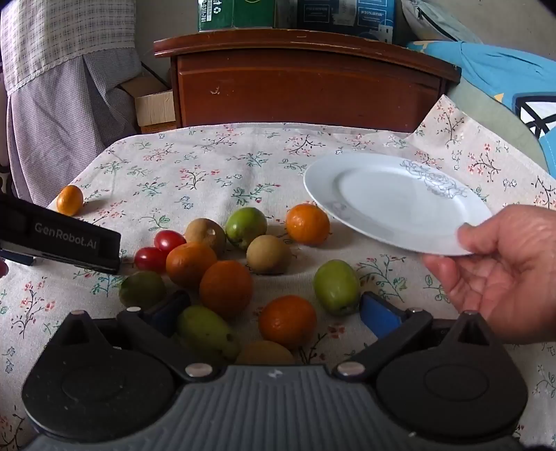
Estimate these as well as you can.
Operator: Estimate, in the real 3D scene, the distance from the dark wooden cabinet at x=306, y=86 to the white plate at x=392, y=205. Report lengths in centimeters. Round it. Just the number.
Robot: 23
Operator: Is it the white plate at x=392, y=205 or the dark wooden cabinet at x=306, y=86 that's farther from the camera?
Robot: dark wooden cabinet
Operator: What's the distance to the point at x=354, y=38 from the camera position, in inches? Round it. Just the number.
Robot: 11
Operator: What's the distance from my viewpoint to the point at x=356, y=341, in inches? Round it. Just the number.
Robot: 5
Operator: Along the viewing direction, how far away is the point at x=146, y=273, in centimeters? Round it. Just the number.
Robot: 15
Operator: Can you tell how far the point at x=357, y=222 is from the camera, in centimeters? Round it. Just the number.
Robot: 20
